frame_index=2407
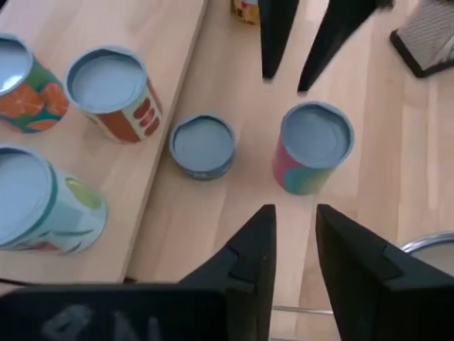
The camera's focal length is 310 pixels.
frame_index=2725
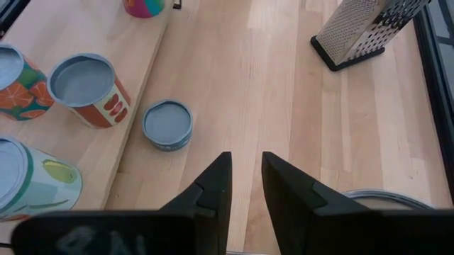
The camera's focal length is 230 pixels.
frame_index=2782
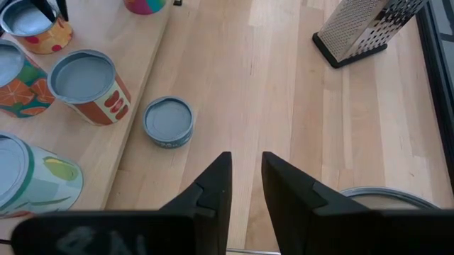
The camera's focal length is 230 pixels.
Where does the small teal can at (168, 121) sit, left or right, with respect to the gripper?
left
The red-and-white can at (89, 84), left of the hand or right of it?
left
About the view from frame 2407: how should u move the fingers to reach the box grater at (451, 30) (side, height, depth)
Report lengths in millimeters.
197 right, then 83 up, then 282 forward
